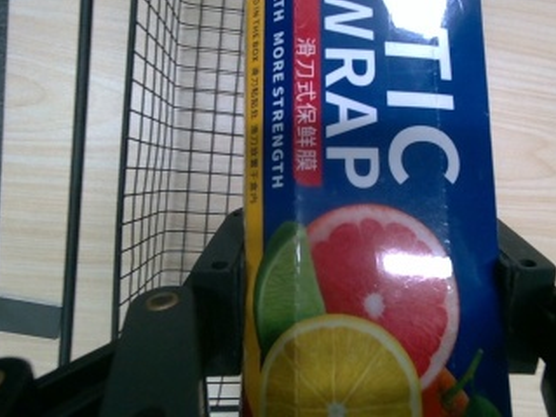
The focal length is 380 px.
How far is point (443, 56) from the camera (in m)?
0.082
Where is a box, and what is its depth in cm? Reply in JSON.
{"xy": [373, 337], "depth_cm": 7.2}
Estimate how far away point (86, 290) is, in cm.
24.5
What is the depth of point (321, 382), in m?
0.070
